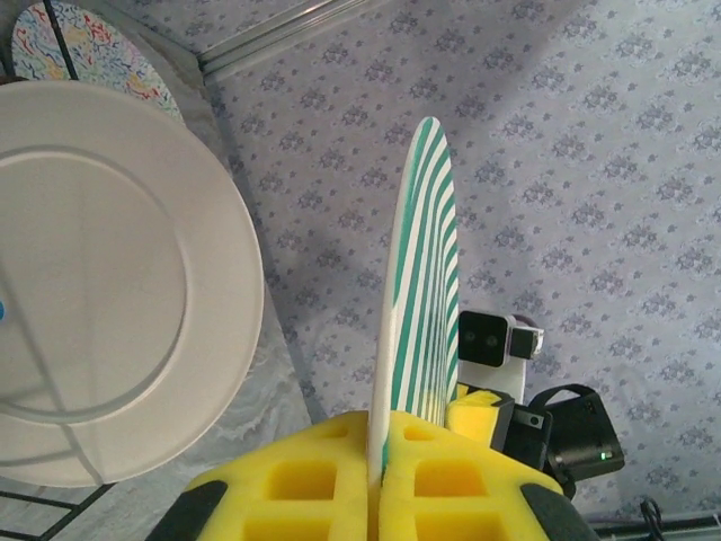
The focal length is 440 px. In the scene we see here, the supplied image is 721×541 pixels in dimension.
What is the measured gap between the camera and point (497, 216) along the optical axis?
2.496 feet

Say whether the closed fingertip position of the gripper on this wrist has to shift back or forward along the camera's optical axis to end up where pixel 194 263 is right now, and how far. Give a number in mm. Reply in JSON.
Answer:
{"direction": "forward", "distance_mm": 172}

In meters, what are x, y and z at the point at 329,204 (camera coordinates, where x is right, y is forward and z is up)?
(-0.068, 0.828, 0.124)

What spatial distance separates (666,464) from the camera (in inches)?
29.28

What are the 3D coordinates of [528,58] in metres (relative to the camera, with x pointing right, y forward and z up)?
(0.267, 0.718, 0.349)

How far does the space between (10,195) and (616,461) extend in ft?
1.582

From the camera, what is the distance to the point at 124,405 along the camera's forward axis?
26.8cm

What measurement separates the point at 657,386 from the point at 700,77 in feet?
1.614

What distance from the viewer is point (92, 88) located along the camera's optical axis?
0.858 feet

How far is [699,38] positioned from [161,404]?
855 millimetres

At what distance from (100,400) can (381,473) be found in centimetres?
26.8

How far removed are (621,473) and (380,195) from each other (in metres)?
0.646

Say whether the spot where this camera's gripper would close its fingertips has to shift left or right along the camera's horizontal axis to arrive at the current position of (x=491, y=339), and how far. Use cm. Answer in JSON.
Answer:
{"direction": "right", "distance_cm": 9.8}

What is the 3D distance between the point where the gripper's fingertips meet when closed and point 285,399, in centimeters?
68.4

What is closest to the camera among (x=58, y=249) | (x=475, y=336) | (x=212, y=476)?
(x=212, y=476)

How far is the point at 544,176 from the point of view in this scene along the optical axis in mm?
735

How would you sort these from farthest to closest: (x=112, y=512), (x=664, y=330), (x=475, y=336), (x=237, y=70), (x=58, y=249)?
(x=237, y=70) > (x=664, y=330) > (x=112, y=512) > (x=475, y=336) > (x=58, y=249)

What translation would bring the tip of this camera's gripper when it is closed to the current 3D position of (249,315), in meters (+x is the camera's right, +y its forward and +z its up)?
(-0.073, 0.178, 0.008)

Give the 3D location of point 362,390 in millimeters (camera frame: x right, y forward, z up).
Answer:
(-7, 855, -231)

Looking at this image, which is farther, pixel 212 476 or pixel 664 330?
pixel 664 330

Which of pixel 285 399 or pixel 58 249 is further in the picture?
pixel 285 399

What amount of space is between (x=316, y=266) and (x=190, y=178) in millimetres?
587

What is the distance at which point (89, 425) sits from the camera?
0.888ft

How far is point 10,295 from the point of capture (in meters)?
0.268

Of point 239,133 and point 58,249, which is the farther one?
point 239,133

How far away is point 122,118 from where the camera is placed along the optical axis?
0.857ft

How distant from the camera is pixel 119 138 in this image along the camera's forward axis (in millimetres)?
261
